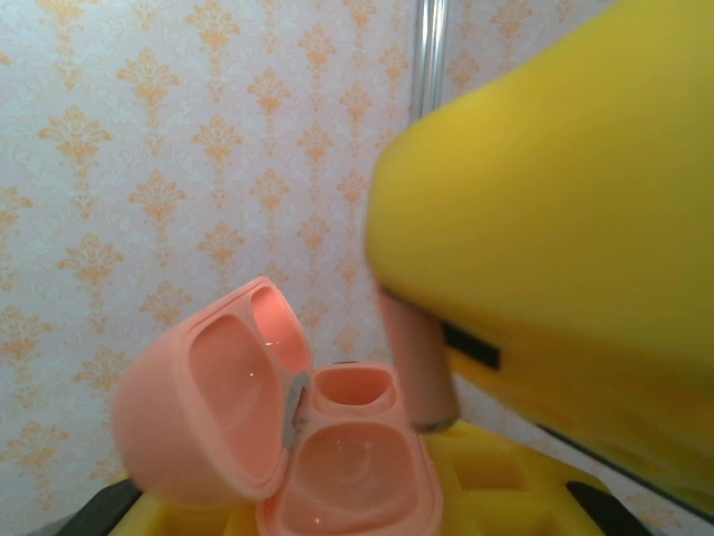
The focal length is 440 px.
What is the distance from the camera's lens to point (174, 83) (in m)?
0.463

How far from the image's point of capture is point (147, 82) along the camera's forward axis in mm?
446

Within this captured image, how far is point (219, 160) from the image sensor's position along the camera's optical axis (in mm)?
516

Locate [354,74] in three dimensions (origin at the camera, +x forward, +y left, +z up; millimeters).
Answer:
(616, -4, 274)

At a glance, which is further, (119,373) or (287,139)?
(287,139)

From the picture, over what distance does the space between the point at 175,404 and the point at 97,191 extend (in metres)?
0.453

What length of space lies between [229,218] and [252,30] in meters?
0.220

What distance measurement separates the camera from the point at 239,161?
20.96 inches

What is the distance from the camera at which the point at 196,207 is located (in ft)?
1.675

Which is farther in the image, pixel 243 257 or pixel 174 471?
pixel 243 257

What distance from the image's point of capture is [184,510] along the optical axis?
6.4cm

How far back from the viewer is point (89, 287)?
0.452m

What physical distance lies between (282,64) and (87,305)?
359 millimetres

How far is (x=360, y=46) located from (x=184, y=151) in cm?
29.8

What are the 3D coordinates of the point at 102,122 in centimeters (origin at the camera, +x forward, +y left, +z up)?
(42.8, 24.5, 14.4)

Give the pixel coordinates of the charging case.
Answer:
(335, 459)

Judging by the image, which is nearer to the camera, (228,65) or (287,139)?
(228,65)

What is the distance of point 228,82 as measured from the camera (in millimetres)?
501
